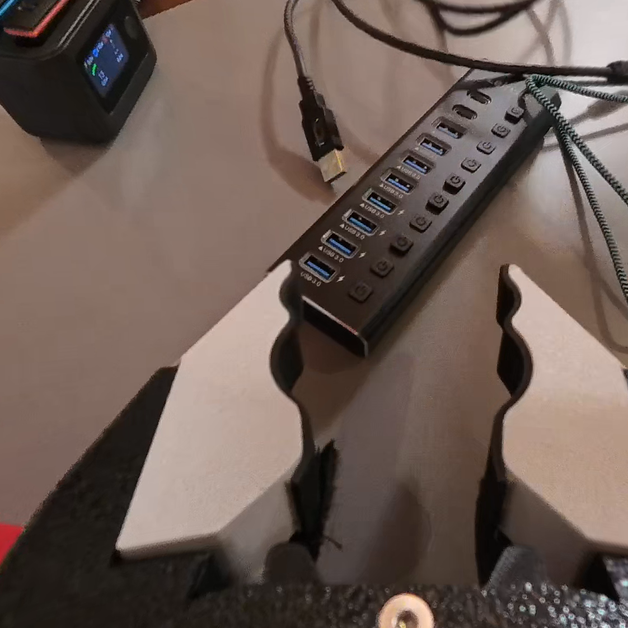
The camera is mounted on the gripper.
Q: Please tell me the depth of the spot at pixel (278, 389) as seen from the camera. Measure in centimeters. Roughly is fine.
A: That's 9 cm.
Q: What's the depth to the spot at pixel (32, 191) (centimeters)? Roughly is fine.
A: I'd say 25 cm.
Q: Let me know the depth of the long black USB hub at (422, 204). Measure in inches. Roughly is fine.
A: Approximately 7 in.
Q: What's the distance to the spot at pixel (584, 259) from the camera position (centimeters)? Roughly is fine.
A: Close to 19 cm.
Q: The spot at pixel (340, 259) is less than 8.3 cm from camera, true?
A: No.
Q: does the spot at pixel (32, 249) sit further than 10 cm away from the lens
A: Yes.
